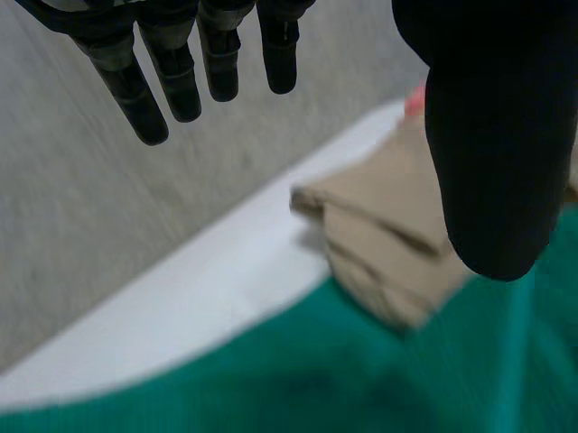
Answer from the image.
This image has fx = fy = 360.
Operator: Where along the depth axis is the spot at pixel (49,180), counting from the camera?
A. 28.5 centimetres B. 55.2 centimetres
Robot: B
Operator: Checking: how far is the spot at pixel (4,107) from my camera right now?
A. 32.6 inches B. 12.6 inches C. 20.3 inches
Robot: C
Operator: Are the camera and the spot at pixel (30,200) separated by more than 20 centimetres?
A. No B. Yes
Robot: B
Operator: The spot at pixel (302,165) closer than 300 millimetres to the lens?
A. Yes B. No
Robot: B
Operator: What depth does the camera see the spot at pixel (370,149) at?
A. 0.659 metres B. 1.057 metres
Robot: A
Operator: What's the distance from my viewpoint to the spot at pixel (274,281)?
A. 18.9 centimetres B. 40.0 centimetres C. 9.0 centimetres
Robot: B
